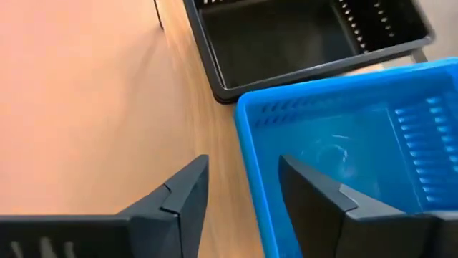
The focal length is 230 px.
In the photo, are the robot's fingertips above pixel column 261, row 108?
No.
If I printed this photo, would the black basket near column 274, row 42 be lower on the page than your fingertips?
No.
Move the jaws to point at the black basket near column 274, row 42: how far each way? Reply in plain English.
36 mm right and 55 mm up to line up with the black basket near column 274, row 42.
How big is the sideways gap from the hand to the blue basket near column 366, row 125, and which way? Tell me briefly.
Roughly 118 mm right.
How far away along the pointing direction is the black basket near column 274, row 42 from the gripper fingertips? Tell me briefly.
The black basket near column 274, row 42 is 157 mm ahead.
